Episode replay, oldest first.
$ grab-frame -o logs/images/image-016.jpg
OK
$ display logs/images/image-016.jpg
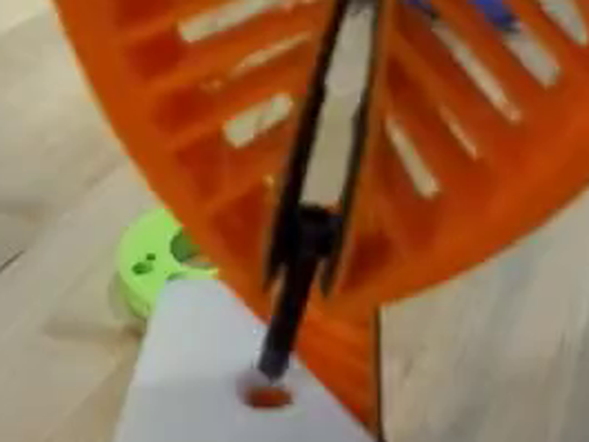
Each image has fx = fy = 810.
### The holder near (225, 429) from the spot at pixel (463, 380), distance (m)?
0.272

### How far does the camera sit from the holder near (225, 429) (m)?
0.109

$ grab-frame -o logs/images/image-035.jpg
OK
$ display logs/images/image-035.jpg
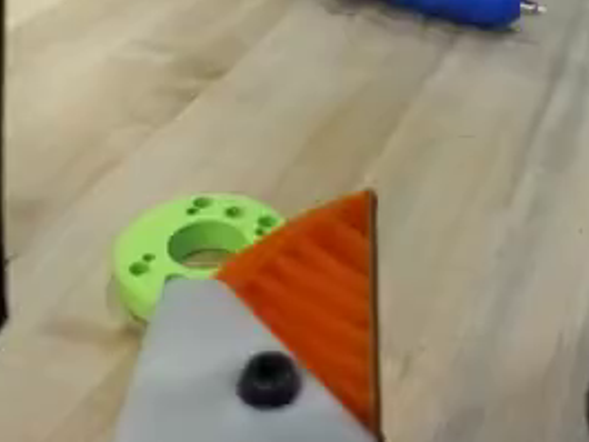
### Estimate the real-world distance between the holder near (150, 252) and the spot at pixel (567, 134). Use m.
0.288

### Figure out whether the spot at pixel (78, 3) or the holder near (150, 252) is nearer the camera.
holder near (150, 252)

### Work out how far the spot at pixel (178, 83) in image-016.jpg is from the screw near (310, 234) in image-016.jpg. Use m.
0.036

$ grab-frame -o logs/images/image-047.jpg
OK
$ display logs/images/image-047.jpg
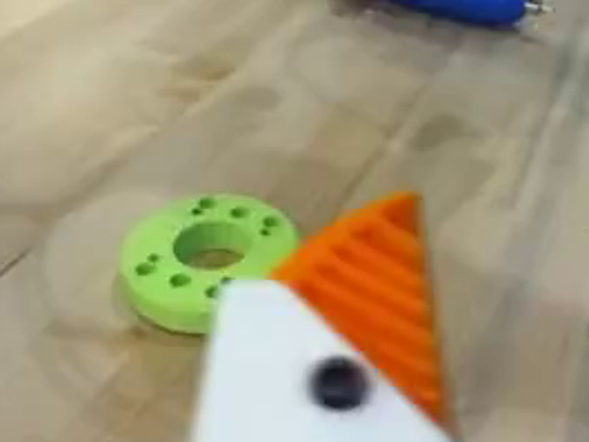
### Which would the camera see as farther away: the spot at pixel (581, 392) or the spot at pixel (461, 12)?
spot at pixel (461, 12)

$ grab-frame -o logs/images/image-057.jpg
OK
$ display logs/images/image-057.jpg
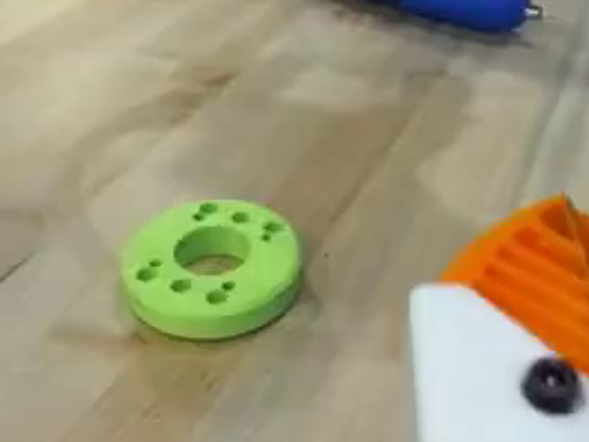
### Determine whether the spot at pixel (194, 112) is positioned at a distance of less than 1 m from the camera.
yep

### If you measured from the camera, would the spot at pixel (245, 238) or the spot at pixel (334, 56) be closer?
spot at pixel (245, 238)

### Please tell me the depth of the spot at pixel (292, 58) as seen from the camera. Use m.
0.619

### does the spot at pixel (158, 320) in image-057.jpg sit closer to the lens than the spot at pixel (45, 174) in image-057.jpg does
yep

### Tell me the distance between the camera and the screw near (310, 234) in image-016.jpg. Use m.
0.143

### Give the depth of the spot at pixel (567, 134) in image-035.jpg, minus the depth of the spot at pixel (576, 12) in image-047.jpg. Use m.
-0.152

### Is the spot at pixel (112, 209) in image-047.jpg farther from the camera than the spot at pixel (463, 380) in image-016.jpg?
yep

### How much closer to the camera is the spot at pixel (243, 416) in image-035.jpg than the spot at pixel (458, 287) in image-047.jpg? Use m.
0.297

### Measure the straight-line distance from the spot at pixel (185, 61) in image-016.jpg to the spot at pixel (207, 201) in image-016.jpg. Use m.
0.023

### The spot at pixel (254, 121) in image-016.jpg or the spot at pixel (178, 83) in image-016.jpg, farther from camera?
spot at pixel (254, 121) in image-016.jpg

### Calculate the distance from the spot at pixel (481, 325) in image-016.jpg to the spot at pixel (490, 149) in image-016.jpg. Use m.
0.283

